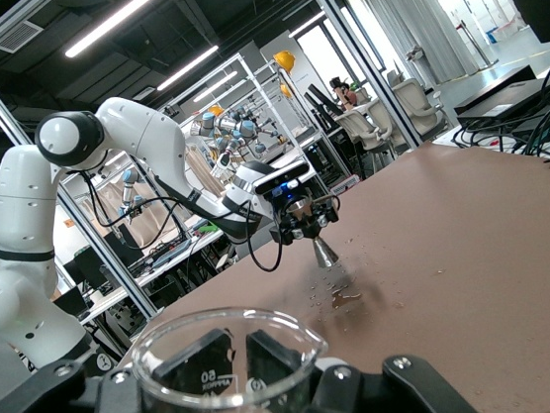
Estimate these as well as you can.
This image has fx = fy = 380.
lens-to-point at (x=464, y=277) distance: 54.7 centimeters
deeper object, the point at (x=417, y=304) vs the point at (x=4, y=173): the point at (x=4, y=173)
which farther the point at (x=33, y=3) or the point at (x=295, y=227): the point at (x=33, y=3)
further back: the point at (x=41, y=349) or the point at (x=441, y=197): the point at (x=441, y=197)
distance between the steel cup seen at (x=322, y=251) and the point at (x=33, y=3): 131.8 centimeters
